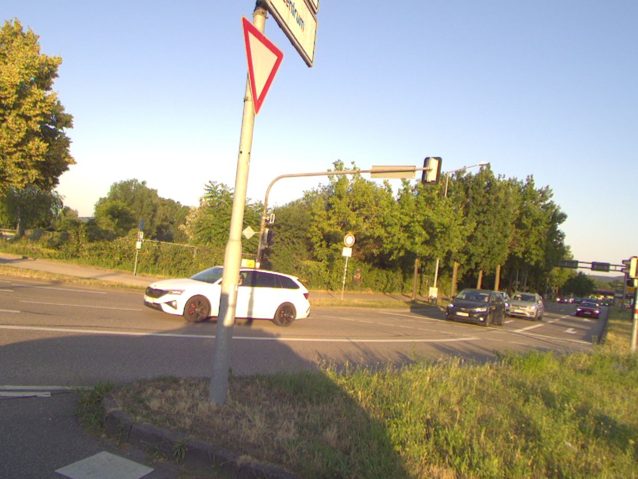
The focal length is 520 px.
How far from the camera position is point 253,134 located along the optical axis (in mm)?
4831

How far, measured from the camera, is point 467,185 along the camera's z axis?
4369cm

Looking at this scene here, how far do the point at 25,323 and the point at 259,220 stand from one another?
2318 centimetres

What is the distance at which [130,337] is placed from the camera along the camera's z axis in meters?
8.73

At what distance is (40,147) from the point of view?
18171 millimetres

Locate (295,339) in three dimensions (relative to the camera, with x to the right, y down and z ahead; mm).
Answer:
(-540, 2169, 11584)

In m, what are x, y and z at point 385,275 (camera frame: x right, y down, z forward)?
(5.22, 2.79, 42.69)

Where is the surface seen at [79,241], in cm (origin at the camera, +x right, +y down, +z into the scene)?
(-1569, 11, 3218)

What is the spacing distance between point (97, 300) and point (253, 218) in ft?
59.6

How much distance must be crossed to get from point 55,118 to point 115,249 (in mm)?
9972

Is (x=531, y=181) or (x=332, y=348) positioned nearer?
(x=332, y=348)

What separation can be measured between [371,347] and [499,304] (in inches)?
566

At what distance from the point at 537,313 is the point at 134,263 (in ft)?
83.4

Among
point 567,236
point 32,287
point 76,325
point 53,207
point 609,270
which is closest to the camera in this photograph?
point 76,325

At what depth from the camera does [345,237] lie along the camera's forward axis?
34.9 metres

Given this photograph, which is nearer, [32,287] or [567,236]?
[32,287]

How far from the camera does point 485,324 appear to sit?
78.5ft

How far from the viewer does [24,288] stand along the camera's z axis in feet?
48.4

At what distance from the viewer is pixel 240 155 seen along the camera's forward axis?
4.80m

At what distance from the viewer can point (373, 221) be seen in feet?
112

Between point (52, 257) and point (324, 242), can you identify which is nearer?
point (52, 257)

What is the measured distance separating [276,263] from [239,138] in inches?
1104

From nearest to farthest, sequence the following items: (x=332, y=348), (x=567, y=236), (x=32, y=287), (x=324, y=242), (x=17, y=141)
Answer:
(x=332, y=348)
(x=32, y=287)
(x=17, y=141)
(x=324, y=242)
(x=567, y=236)
